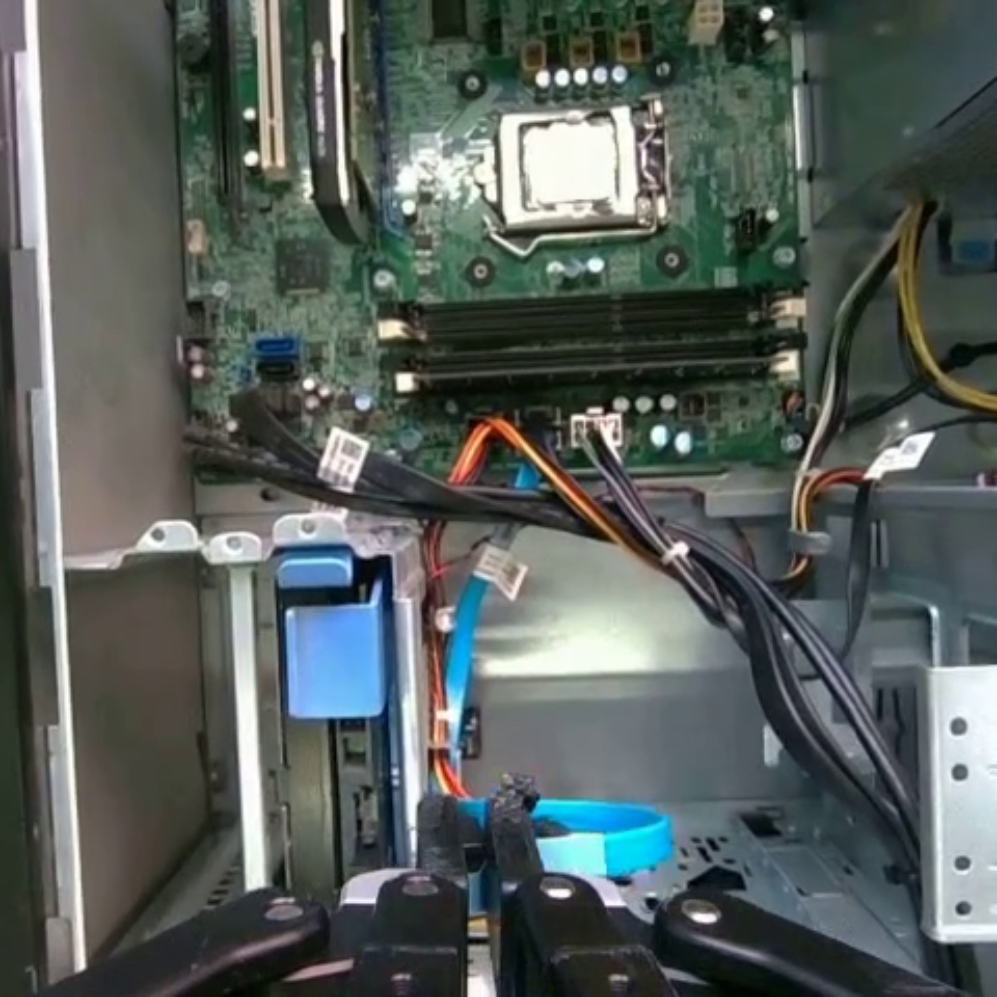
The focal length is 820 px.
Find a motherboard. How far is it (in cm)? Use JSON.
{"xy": [468, 208], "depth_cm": 32.7}
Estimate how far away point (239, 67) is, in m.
0.328
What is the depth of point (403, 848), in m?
0.201
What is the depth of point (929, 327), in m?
0.324
